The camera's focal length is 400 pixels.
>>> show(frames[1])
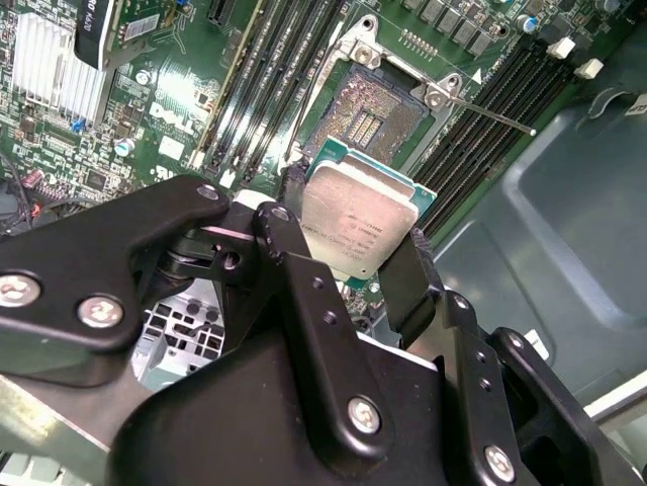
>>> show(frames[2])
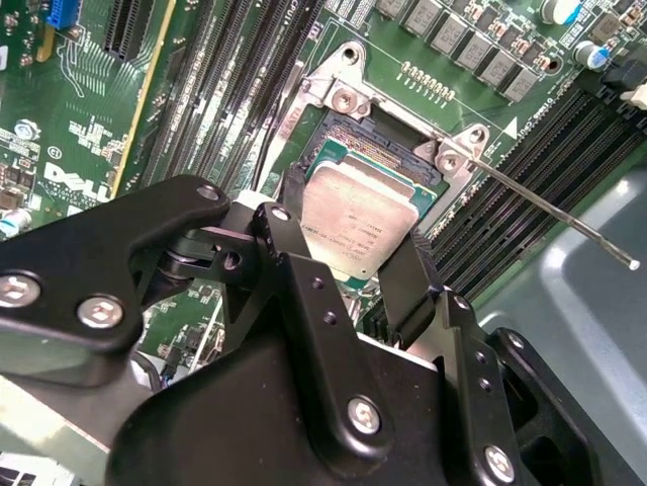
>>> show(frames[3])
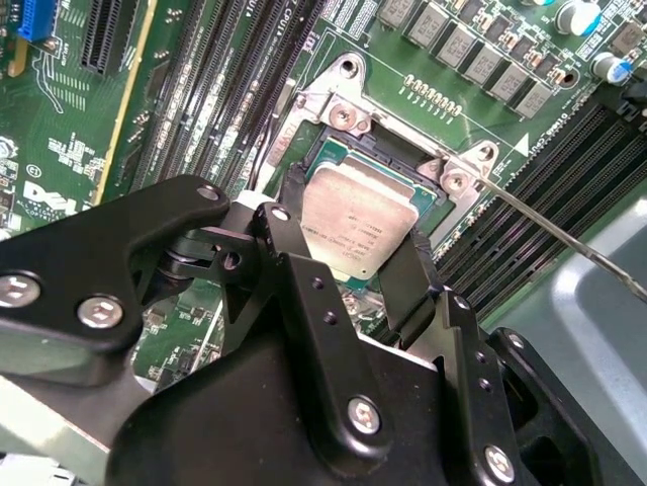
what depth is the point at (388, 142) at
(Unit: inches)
roughly 5.4 inches

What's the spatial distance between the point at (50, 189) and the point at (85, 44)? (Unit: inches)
roughly 2.5 inches

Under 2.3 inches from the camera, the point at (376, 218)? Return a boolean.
false

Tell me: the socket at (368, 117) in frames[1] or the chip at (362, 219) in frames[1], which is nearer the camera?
the chip

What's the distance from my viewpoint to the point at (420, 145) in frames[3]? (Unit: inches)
roughly 5.1 inches

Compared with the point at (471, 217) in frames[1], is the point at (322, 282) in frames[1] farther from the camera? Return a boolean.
false

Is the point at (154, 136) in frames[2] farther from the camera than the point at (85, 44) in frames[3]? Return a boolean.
true

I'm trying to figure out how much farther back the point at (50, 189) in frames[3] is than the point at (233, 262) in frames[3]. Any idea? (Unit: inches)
roughly 1.7 inches

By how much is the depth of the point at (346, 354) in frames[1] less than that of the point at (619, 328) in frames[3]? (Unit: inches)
2.8 inches

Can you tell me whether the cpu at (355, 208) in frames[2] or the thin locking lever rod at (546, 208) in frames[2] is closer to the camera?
the thin locking lever rod

